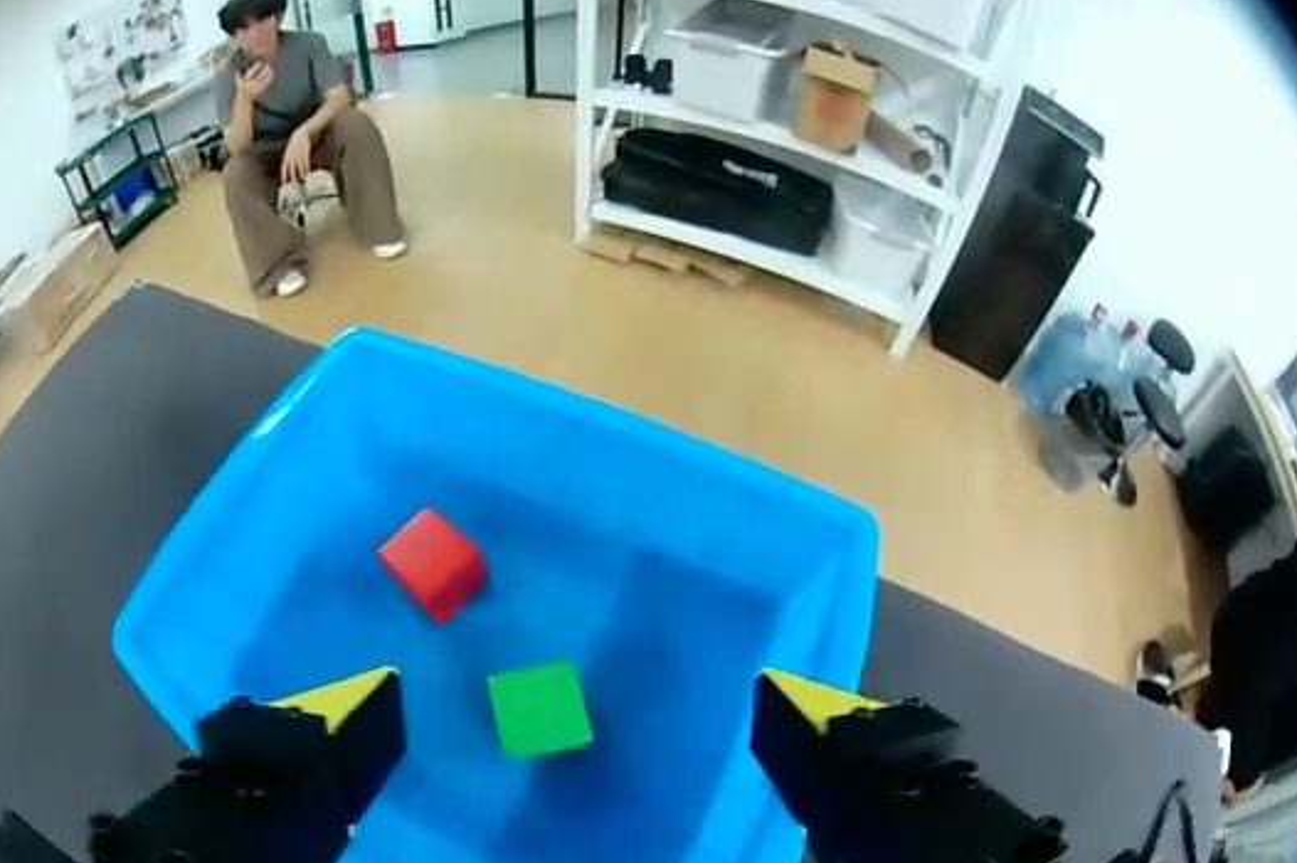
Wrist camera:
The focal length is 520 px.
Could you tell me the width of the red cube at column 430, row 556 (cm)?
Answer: 3.7 cm
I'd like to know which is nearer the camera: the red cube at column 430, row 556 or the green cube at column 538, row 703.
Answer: the green cube
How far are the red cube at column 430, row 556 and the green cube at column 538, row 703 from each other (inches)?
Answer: 2.7 in
